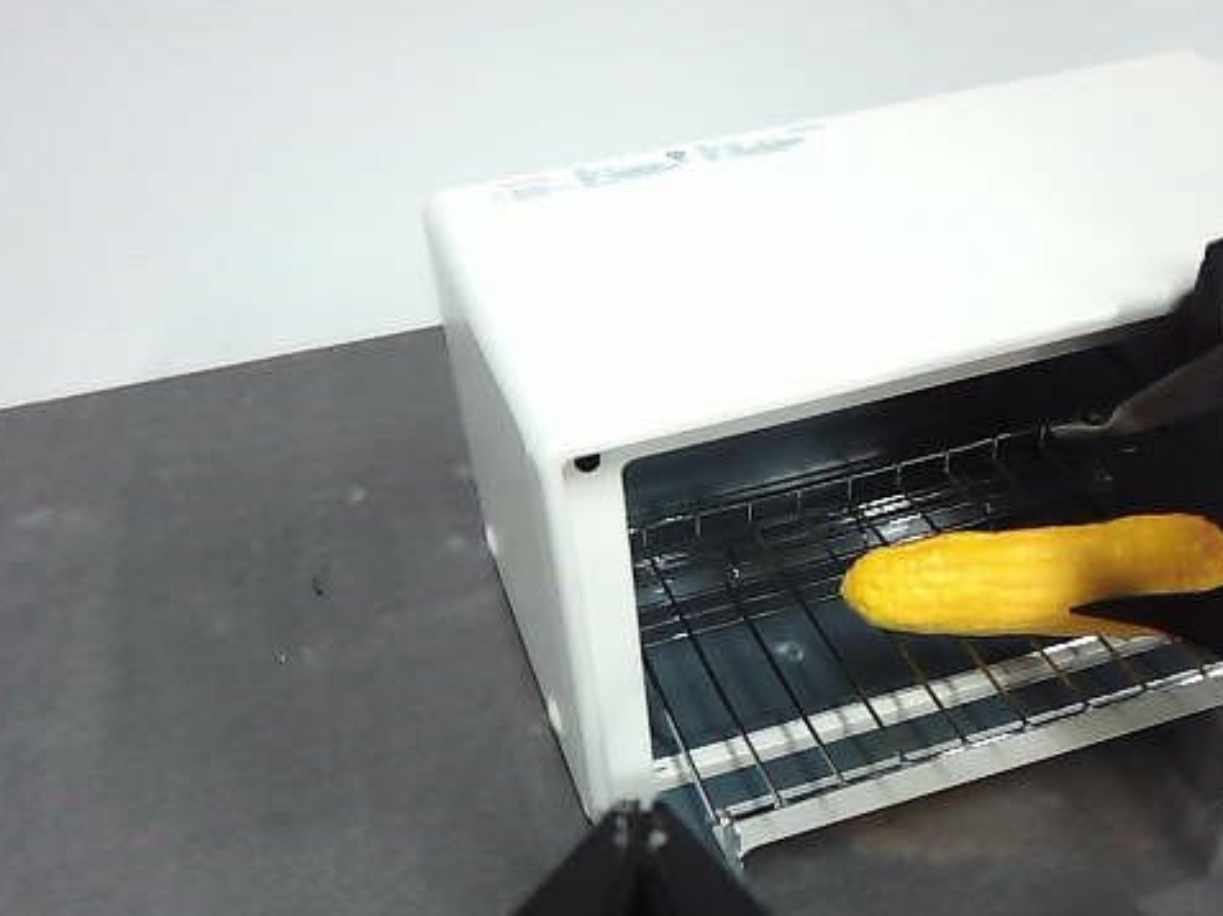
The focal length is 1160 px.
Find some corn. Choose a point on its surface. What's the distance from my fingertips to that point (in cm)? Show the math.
Where the fingertips would meet: pixel (649, 884), depth ≈ 12.3 cm
Corn: pixel (975, 583), depth ≈ 39.3 cm
Forward = object depth - fingertip depth = 39.3 - 12.3 = 27.0 cm
Right of the fingertips ≈ 11.2 cm
Down from the fingertips ≈ -3.7 cm
Total distance = √(forward² + right² + down²) = √(27.0² + 11.2² + (-3.7)²) = 29.5 cm
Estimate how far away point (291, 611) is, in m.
0.597
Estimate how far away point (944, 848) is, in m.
0.454
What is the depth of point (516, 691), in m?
0.538
